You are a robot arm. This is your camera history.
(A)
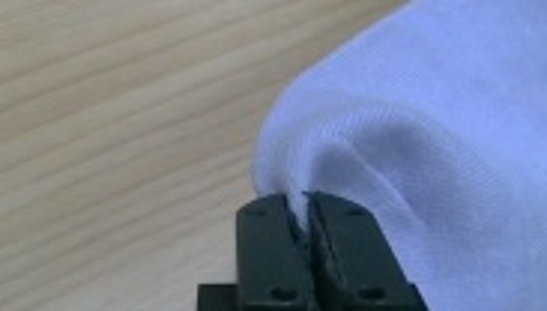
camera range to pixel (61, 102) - 20.5 cm
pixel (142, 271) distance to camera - 17.8 cm
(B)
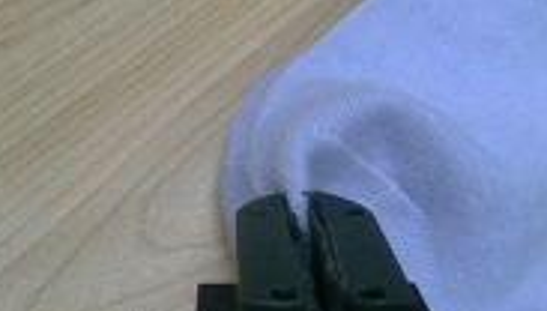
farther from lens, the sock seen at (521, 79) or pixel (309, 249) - the sock seen at (521, 79)
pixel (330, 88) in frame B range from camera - 14.1 cm
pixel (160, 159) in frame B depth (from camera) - 14.3 cm
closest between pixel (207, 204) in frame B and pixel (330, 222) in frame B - pixel (330, 222) in frame B
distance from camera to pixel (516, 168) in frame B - 13.9 cm
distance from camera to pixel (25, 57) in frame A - 21.2 cm
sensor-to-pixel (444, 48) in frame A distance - 15.8 cm
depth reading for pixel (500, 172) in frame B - 13.5 cm
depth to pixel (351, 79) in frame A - 14.4 cm
